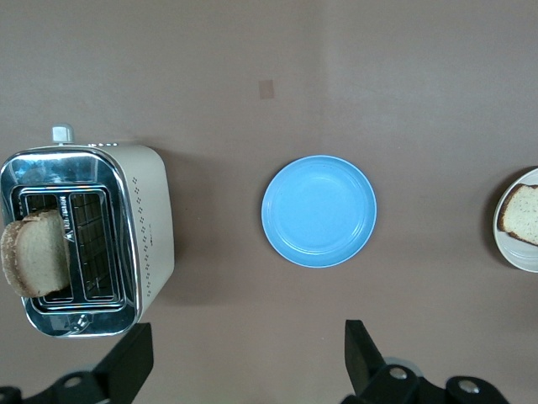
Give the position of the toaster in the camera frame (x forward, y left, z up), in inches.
15.1, 7.7, 0.8
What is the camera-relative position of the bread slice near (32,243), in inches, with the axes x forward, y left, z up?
14.7, 10.9, -1.7
